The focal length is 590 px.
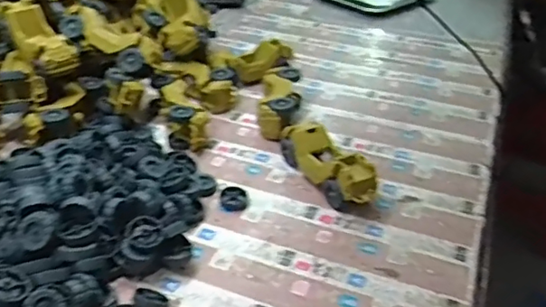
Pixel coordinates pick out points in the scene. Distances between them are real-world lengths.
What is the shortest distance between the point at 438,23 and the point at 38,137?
2.237 ft

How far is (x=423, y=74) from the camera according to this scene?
3.455 feet

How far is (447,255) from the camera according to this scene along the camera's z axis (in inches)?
27.95

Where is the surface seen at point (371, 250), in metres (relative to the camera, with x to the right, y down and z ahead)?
(0.117, 0.116, 0.711)

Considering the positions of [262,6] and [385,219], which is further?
[262,6]

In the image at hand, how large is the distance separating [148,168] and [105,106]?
0.18 m

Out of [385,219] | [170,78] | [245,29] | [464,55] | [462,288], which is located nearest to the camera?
[462,288]

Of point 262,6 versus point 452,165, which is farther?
point 262,6

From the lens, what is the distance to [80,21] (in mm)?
884

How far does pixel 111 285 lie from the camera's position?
2.107 ft

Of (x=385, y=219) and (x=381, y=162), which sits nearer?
(x=385, y=219)

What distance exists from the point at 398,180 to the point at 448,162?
8.7 centimetres

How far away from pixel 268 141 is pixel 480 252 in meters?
0.33

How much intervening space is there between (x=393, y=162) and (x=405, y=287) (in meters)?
0.24

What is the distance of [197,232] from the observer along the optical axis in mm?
723

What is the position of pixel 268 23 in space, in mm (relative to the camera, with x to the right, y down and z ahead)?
(-11, -273, 1232)

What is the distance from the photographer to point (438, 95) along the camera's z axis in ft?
3.26

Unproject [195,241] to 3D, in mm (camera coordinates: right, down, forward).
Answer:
(-94, 107, 711)

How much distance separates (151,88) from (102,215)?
0.35 meters

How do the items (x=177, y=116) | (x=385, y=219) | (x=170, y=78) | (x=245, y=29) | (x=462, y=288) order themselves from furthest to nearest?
1. (x=245, y=29)
2. (x=170, y=78)
3. (x=177, y=116)
4. (x=385, y=219)
5. (x=462, y=288)

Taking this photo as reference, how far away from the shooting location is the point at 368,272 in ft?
2.24

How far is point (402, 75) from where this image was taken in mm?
1042

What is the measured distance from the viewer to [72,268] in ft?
1.93
